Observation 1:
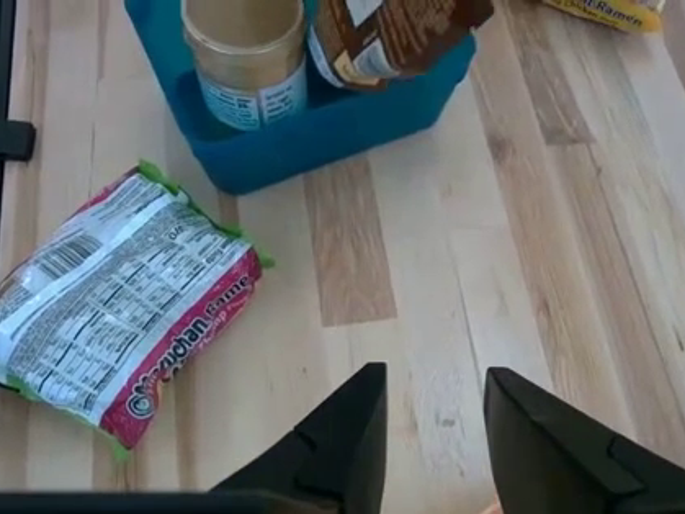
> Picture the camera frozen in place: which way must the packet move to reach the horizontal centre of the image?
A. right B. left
A
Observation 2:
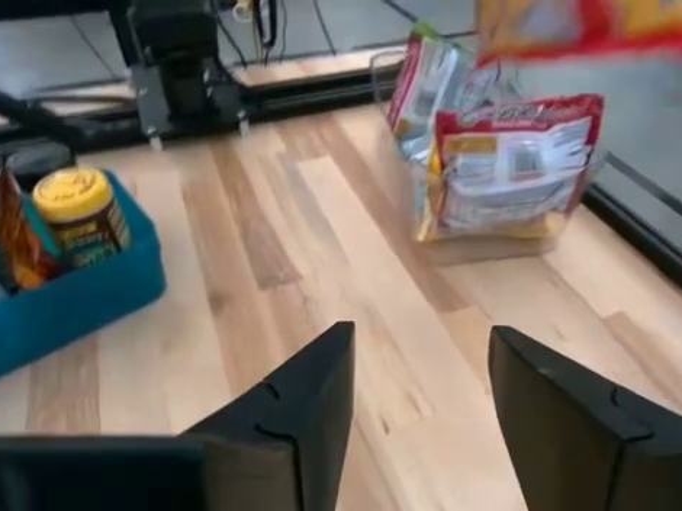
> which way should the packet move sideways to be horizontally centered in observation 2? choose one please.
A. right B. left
B
